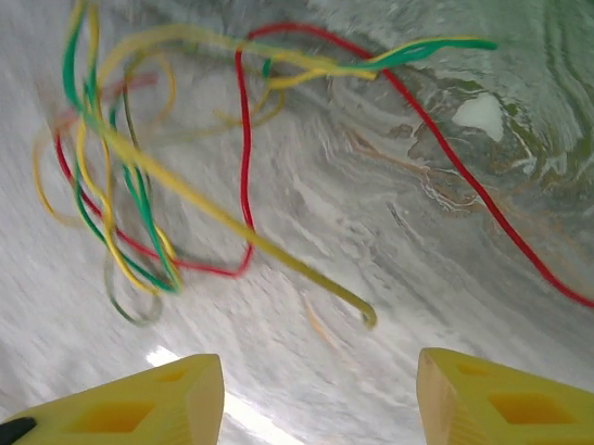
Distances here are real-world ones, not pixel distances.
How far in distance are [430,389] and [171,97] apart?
0.182 metres

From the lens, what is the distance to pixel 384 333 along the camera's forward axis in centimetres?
17.5

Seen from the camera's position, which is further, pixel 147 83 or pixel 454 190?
pixel 147 83

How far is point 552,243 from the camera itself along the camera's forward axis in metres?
0.163

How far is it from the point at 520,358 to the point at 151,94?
20.5 cm

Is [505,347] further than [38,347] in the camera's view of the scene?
No

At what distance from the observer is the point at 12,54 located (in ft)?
0.781

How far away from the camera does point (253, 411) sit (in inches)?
7.28

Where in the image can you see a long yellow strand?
(239, 227)

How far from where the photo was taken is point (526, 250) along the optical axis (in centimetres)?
16.5

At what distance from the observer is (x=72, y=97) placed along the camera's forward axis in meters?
0.224

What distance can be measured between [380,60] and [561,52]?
0.246ft

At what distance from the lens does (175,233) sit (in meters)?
0.202

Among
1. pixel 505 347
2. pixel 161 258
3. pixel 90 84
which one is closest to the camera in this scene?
pixel 505 347

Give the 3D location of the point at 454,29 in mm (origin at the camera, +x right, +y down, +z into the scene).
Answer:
(69, -85, 180)

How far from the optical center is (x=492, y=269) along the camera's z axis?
0.548 feet

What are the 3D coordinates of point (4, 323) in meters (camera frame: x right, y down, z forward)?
(-0.147, 0.051, 0.220)
